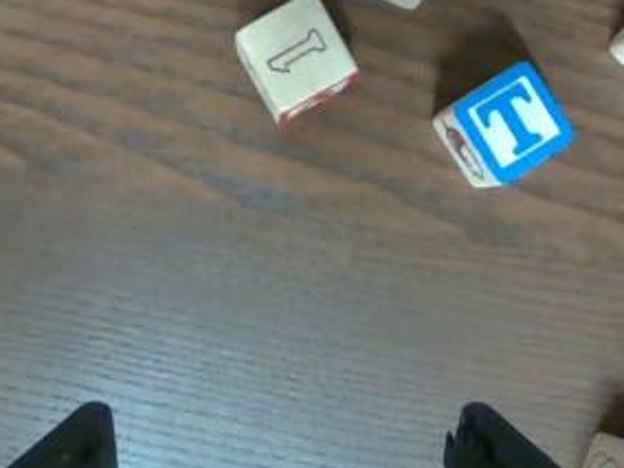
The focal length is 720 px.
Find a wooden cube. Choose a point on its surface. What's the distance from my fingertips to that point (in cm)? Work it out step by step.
Where the fingertips would meet: pixel (271, 446), depth ≈ 9.5 cm
Wooden cube: pixel (295, 53), depth ≈ 22.6 cm
Ahead = object depth - fingertip depth = 22.6 - 9.5 = 13.1 cm
Right of the fingertips ≈ 0.6 cm
Down from the fingertips ≈ -7.8 cm
Total distance = √(ahead² + right² + down²) = √(13.1² + 0.6² + (-7.8)²) = 15.3 cm
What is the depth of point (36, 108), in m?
0.256
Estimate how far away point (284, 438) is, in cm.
25.5
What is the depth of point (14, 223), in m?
0.255
